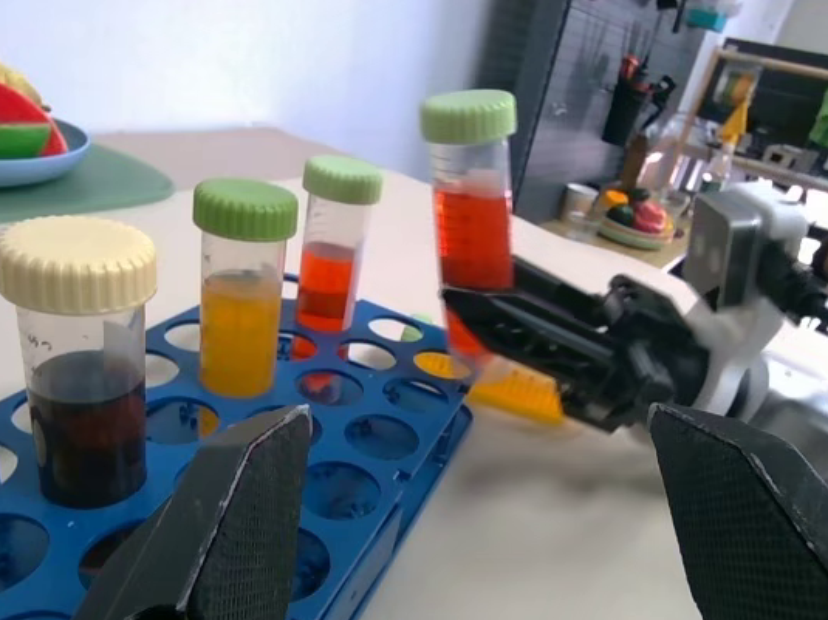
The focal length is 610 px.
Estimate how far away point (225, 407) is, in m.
0.221
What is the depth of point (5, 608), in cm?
13.5
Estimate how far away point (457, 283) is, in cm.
24.9
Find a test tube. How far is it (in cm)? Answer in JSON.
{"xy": [76, 275], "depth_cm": 13.2}
